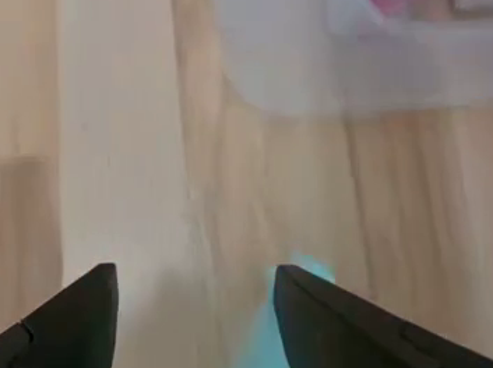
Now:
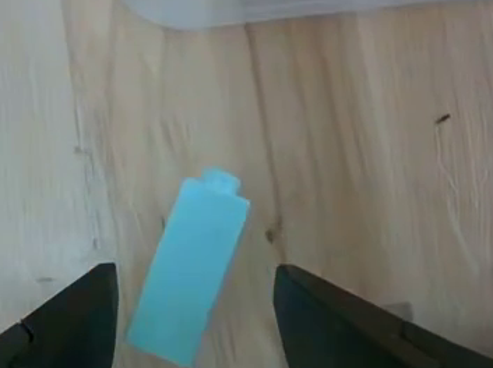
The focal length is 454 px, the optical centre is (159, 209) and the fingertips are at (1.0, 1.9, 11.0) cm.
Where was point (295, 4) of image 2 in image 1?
[391, 100]
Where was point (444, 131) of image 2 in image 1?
out of view
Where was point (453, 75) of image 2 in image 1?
out of view
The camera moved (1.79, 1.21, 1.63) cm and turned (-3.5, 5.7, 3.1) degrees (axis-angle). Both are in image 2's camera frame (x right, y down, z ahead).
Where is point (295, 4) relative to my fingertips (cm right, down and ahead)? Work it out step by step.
Match in image 1: (391, 100)
Lens distortion: small
Corrected for the turn = (391, 100) rotated by (3.5, -5.7, -3.1) degrees = (333, 65)
Shift in y = 65 - 4 = 61 px
Pixels from centre = 65 - 209 = -144 px
Depth = (focal length × move down - pixels from centre × move ahead) / shift = (454 × 1.21 - (-144) × 1.63) / 61 = (549.34 - (-234.72)) / 61 = 784.06 / 61 = 12.9 cm
Right of the camera = (x - centre x) × depth / focal length = (295 - 159) × 12.9 / 454 = 3.9 cm
Down from the camera = (y - centre y) × depth / focal length = (4 - 209) × 12.9 / 454 = -5.8 cm
From the fingertips = (right, down, depth) - fingertips = (3.9, -5.8, 12.9) - (1.0, 1.9, 11.0) = (2.9, -7.7, 1.9) cm
Between the fingers? no
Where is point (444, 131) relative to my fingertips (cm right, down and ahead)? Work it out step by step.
Match in image 1: out of view, so can't triangulate
Depth by eye ≈ 12.9 cm
Right of the camera = (x - centre x) × depth / focal length = (444 - 159) × 12.9 / 454 = 8.1 cm
Down from the camera = (y - centre y) × depth / focal length = (131 - 209) × 12.9 / 454 = -2.2 cm
From the fingertips = (right, down, depth) - fingertips = (8.1, -2.2, 12.9) - (1.0, 1.9, 11.0) = (7.1, -4.1, 1.9) cm
Between the fingers? no
